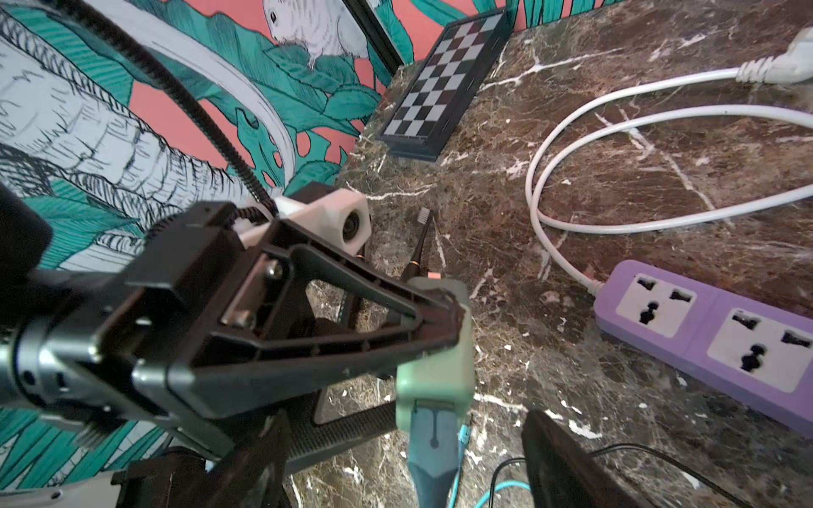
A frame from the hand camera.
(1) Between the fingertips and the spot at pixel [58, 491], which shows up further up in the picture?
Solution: the fingertips
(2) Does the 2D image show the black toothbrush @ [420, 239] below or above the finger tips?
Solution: above
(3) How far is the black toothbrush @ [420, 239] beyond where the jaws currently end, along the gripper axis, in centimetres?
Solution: roughly 28.3 centimetres
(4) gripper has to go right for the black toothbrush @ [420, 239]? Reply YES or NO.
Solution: YES
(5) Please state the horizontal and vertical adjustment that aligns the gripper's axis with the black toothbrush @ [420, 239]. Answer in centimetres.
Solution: 2.1 centimetres to the right; 5.5 centimetres down
